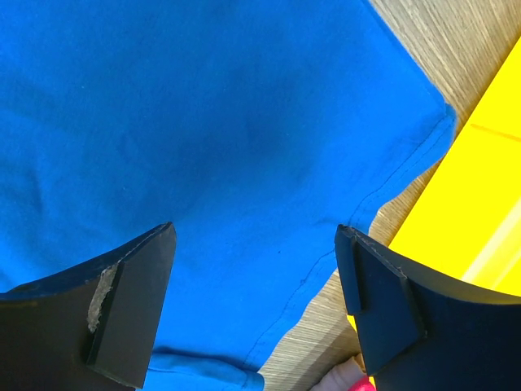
What is the current distance between the fingertips and the stitched hem @ [383, 187], in meters? Round it.
~0.10m
